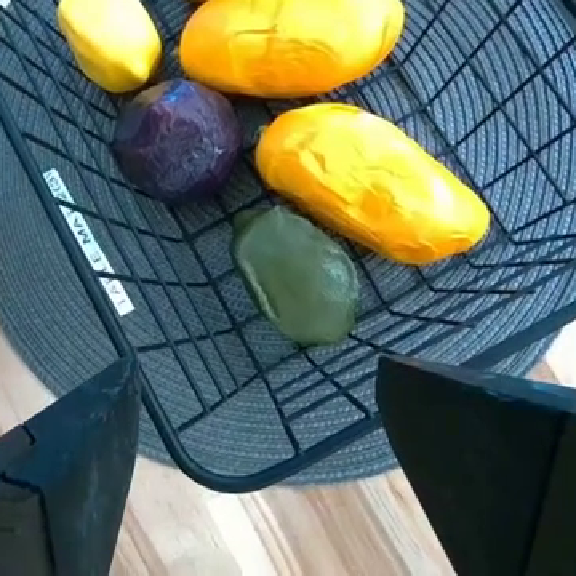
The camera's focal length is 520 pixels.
### Which side of the dark purple plum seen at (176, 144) is the dull green fruit seen at (296, 269) on, left or right?
right

### After swapping the positions of the dull green fruit seen at (296, 269) and the dark purple plum in an editor, which side of the dull green fruit seen at (296, 269) is the dark purple plum on, left or right?
right

### Ranking the objects by how close they appear to the image's bottom edge, closest first, does the dark purple plum rank above the dull green fruit seen at (296, 269)?
no

